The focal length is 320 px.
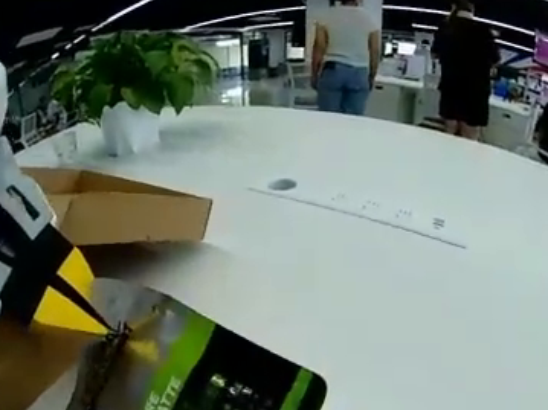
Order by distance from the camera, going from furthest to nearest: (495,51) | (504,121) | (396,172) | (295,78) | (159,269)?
1. (295,78)
2. (504,121)
3. (495,51)
4. (396,172)
5. (159,269)

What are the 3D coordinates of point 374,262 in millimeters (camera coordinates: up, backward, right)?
(-52, -282, 92)

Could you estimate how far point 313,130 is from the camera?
0.77 meters

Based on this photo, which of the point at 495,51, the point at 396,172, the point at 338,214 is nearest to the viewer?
the point at 338,214

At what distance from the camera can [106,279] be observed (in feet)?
0.54

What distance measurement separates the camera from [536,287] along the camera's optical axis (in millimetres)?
233

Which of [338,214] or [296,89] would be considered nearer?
[338,214]

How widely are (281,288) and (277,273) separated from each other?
2.2 cm

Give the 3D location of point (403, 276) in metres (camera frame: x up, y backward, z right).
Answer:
(-0.061, -0.262, 0.114)

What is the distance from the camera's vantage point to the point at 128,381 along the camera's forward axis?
0.15m

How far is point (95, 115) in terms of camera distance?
544mm

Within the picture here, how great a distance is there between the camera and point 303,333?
213mm

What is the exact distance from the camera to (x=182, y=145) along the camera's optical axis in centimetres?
70.8

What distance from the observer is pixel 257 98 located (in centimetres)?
534.9

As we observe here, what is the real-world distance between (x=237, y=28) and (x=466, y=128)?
5.26 meters

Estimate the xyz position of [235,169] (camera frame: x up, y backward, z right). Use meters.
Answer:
(0.058, -0.525, -0.062)

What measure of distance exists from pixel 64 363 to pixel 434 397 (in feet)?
0.86

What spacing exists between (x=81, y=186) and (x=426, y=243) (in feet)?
1.59

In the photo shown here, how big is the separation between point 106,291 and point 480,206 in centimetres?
45.1

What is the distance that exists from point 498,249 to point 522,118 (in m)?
2.82

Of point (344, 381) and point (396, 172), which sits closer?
point (344, 381)

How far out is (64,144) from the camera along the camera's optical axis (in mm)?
697

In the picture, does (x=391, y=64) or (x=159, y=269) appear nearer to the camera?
(x=159, y=269)
